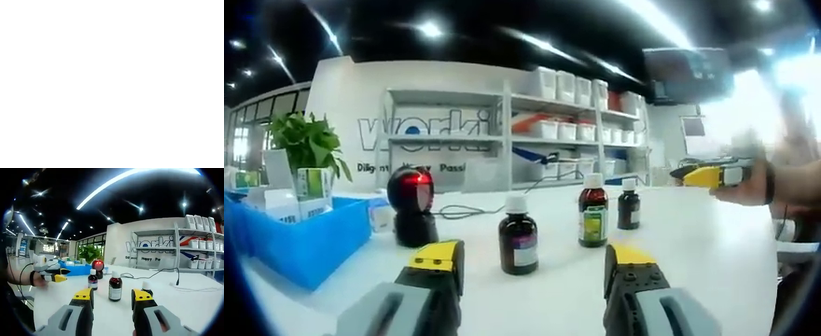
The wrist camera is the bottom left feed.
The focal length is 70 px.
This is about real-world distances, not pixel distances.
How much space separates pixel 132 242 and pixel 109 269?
1.98m

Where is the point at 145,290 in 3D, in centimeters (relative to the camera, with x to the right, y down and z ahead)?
(8.7, 10.6, 18.4)

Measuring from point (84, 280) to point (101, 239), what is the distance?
457.2cm

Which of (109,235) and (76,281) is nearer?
(76,281)

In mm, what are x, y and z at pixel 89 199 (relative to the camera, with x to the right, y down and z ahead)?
(-761, -1686, 1723)

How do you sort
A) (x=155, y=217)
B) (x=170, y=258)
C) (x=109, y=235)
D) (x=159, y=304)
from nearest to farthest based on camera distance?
(x=159, y=304), (x=170, y=258), (x=155, y=217), (x=109, y=235)

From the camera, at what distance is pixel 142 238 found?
2652mm

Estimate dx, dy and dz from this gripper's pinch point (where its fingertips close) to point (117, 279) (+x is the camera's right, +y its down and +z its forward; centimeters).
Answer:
(-0.2, 3.0, 11.7)

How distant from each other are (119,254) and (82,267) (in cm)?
272.1

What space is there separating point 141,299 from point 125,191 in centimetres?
239.2

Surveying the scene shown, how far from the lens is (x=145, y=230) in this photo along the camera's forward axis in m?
2.11

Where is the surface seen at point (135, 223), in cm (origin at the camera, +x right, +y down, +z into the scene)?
(85.4, -130.9, 284.8)

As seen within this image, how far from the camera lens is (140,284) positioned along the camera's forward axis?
419 millimetres

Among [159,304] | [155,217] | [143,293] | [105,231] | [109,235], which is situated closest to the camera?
[143,293]

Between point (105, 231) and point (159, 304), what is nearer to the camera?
point (159, 304)

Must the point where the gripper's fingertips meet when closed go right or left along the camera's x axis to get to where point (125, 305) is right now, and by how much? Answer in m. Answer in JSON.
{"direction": "right", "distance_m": 0.025}

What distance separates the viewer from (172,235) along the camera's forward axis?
75.97 inches

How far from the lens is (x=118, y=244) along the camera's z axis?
10.826 feet

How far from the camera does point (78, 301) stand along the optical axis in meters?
0.06

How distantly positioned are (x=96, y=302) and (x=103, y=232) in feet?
15.68

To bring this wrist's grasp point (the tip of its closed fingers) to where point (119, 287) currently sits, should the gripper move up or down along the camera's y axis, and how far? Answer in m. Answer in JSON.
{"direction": "down", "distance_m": 0.059}

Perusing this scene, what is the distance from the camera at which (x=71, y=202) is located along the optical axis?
194.6cm

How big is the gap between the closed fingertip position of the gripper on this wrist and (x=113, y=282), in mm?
120

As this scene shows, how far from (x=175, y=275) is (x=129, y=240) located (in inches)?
99.93

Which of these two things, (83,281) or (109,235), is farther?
(109,235)

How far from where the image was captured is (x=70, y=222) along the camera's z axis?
3500 mm

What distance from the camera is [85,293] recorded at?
0.268 ft
